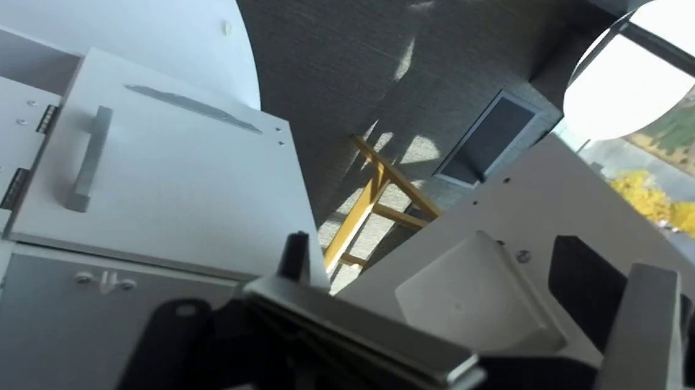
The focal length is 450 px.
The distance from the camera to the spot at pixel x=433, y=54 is 1.5 meters.
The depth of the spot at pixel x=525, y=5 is 1.4 meters.
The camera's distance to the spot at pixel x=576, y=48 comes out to 1.5 meters.
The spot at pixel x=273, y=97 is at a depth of 1.5 meters.
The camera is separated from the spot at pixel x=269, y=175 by 0.5 meters.
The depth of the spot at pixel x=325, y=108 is 1.5 meters.
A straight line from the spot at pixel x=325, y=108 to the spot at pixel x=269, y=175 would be 1.0 meters long.
